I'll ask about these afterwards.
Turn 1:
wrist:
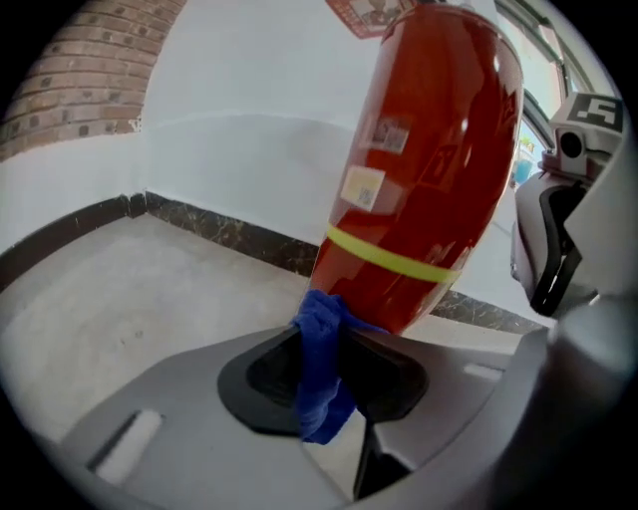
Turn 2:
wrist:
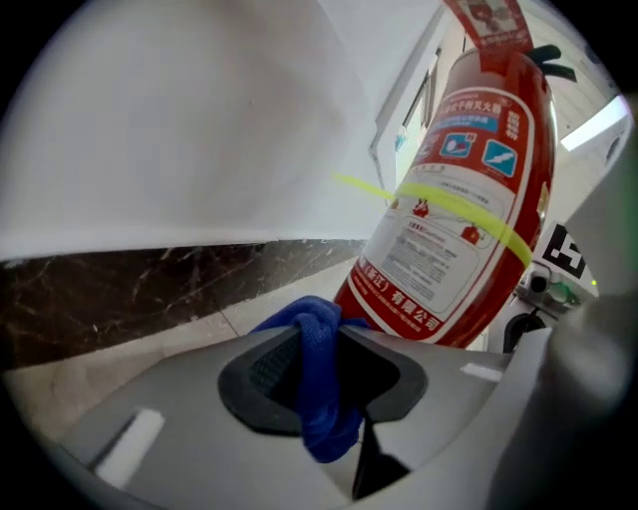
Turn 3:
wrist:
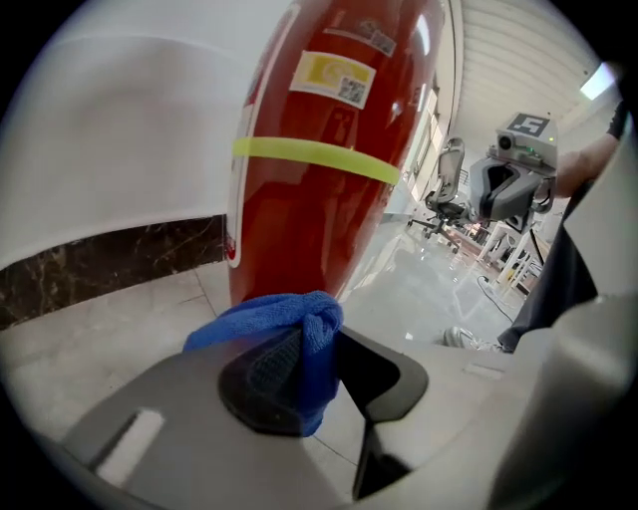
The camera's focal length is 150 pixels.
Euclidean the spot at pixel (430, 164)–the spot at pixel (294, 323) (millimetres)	4107
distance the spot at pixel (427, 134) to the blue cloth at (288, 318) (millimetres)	3628
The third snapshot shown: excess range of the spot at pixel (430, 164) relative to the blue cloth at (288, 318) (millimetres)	2519
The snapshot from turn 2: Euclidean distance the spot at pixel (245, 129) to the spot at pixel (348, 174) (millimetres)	190
